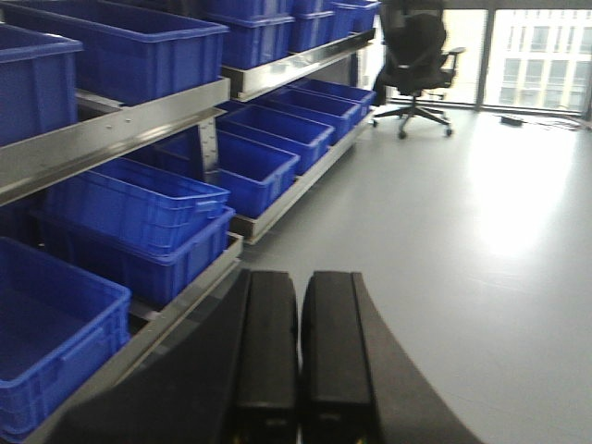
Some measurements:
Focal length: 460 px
is the point at x=124, y=103 closer than 2 m to the camera
Write 1 for yes and 0 for no. 1
Between the point at x=14, y=252 and the point at x=429, y=114, how much farther out is the latter, in m? Round it. Digits only. 2.2
I'm wondering how far the point at x=209, y=59 is from the point at x=504, y=152. Report lengths in m. Round it. Digits only. 2.4
Could you check if the point at x=518, y=147 is closer to the camera than 1 m? Write 1 for yes and 0 for no. 0
Find which of the point at x=393, y=246 and the point at x=209, y=59 lies farther from the camera. point at x=393, y=246
what depth is the point at x=504, y=152 at
Report lengths in m. Round it. Digits only. 3.0
